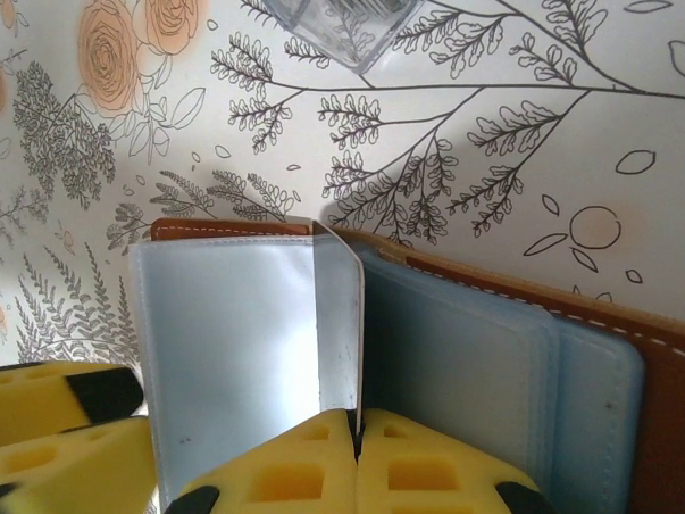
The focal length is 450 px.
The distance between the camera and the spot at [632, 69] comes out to 79mm.
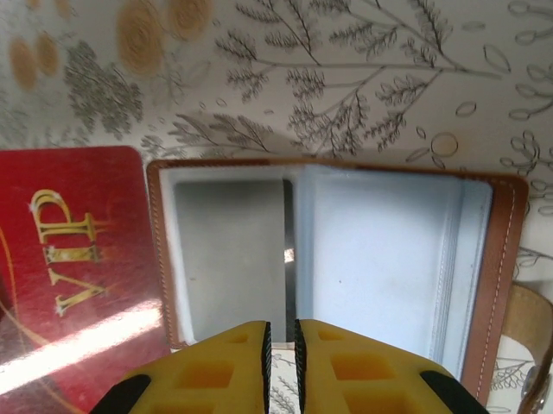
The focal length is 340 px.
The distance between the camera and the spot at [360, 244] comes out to 141mm.
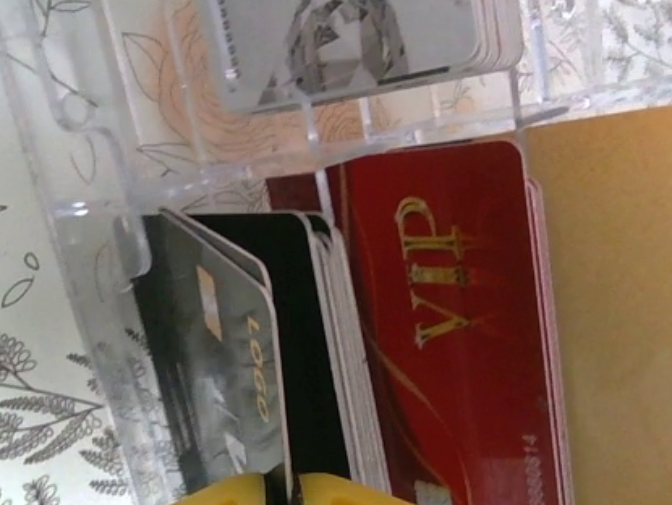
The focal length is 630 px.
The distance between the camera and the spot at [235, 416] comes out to 104mm.
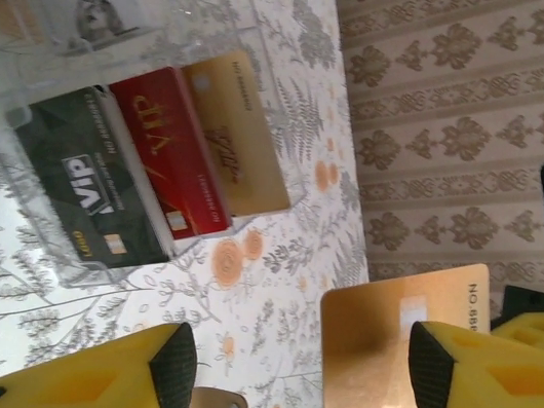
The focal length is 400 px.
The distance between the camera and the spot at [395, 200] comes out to 664mm.
